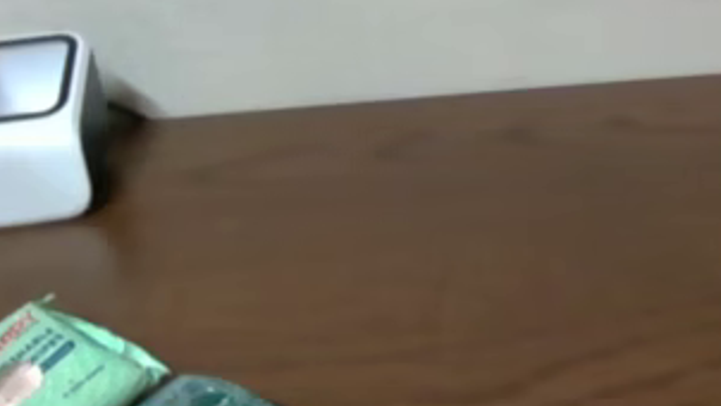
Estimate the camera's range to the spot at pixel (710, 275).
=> around 37.6 centimeters
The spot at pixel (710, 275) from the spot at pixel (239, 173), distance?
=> around 30.2 centimeters
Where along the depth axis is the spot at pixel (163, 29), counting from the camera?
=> around 58.4 centimeters
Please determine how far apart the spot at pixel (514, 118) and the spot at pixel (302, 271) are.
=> around 22.1 centimeters
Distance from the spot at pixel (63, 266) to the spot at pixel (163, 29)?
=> around 21.1 centimeters
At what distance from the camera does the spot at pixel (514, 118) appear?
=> around 55.8 centimeters
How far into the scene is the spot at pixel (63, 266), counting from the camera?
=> around 45.3 centimeters
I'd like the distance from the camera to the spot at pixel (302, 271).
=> around 42.1 centimeters
